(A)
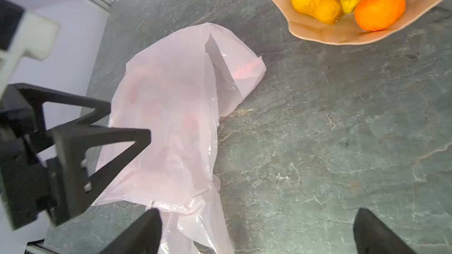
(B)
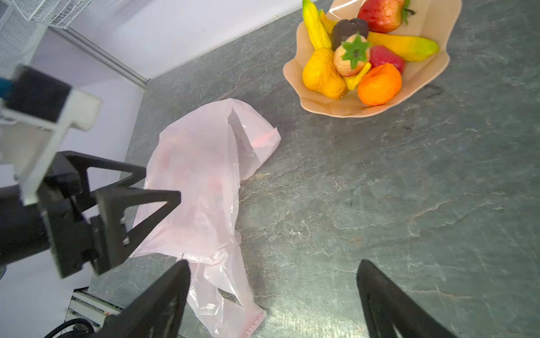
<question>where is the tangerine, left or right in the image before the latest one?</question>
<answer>right</answer>
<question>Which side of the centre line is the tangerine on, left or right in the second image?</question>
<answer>right</answer>
